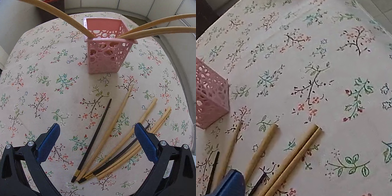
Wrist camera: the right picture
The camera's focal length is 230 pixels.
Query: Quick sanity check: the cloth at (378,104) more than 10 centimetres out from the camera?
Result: yes
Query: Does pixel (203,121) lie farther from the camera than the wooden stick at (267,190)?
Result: yes
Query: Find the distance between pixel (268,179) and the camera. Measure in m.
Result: 0.251 metres
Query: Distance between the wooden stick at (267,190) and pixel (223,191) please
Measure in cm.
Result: 15.9 centimetres
